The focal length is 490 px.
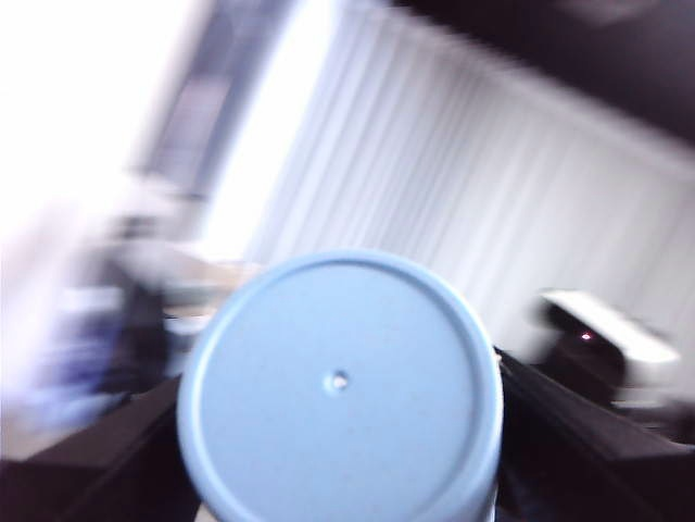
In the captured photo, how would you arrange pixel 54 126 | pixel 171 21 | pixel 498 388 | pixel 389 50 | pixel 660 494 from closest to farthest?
pixel 660 494
pixel 498 388
pixel 54 126
pixel 171 21
pixel 389 50

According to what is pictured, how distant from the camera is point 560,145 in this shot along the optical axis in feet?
11.513

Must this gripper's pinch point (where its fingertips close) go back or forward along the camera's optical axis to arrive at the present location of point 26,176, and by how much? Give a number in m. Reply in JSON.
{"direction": "forward", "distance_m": 0.909}

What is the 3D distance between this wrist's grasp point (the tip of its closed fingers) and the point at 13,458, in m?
1.017

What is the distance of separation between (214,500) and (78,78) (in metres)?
1.201

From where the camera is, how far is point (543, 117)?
3493 mm

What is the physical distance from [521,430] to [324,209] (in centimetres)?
347.4

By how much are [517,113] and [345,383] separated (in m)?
3.741

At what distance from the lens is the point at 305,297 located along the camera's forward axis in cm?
10.0

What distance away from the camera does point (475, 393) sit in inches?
3.45

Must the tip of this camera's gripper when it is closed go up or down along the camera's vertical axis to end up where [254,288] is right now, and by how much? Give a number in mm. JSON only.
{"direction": "up", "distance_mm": 21}

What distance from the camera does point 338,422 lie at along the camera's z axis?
8.6 cm

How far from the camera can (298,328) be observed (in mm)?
96

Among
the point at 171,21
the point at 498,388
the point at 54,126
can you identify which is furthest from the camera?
the point at 171,21

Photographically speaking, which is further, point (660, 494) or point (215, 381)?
point (215, 381)

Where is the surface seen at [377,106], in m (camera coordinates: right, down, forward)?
(0.152, -1.090, 3.460)

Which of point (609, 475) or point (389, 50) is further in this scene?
point (389, 50)

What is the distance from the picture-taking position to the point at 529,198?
3.545m

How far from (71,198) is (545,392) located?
4.298ft

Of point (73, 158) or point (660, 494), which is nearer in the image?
point (660, 494)

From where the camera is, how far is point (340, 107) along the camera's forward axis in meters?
3.443

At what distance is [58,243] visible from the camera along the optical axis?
121.4 centimetres

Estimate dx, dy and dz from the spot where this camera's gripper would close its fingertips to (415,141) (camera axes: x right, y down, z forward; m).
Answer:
(0.424, -0.877, 3.369)

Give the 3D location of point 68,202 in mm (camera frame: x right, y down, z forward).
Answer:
(-683, -140, 1182)

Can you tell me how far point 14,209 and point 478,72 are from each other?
3.123 m

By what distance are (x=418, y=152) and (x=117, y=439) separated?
3554mm

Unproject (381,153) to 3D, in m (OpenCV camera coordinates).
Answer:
(0.186, -0.766, 3.506)
